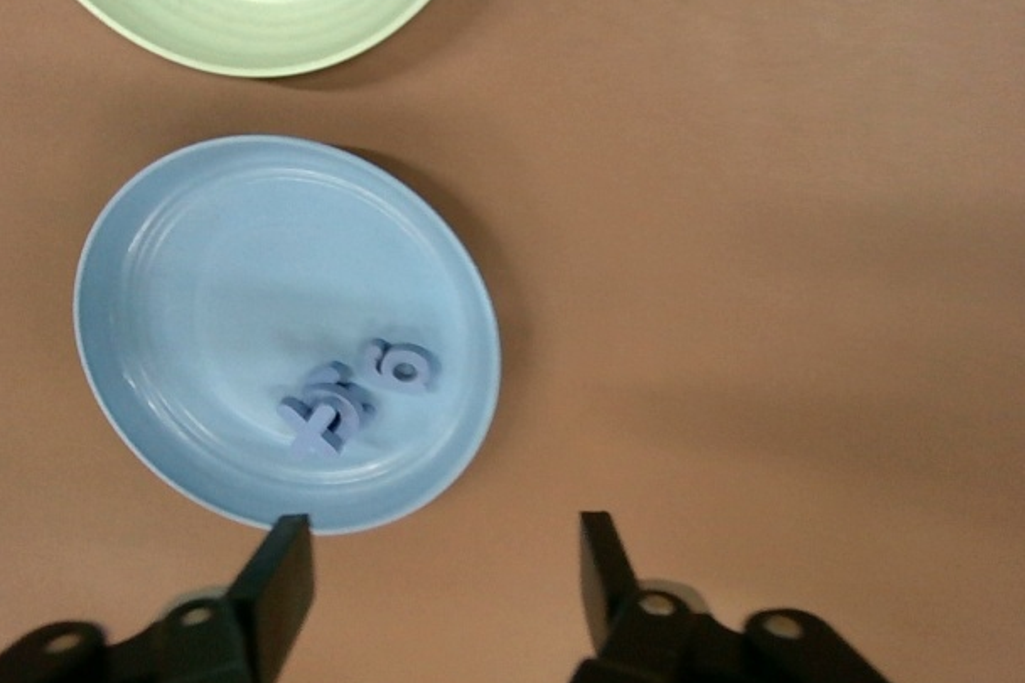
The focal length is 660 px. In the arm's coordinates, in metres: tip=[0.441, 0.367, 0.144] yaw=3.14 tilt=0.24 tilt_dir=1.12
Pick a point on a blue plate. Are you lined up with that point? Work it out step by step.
Blue plate: pixel (246, 262)
Going straight down, the gripper lands at: (492, 341)
Gap right in the image ≈ -0.116 m
Gap up in the image ≈ 0.029 m
Image right, in the arm's axes = (cos(yaw), sin(yaw)) = (cos(3.14), sin(3.14)) = (-1.000, 0.002)
Image up, in the arm's axes = (-sin(yaw), cos(yaw)) = (-0.002, -1.000)
Move = gap right * image right + gap up * image up = -0.116 * (-1.000, 0.002) + 0.029 * (-0.002, -1.000) = (0.116, -0.029) m
New position = tip + move = (0.441, 0.367) + (0.116, -0.029) = (0.557, 0.338) m
Distance to move = sqrt(0.116^2 + (-0.029)^2) = 0.120 m
Lined up (within 0.02 m)? 0.120 >= 0.02, so no
